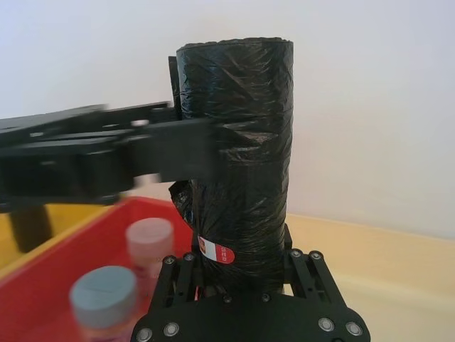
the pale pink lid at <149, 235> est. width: 2 inches.
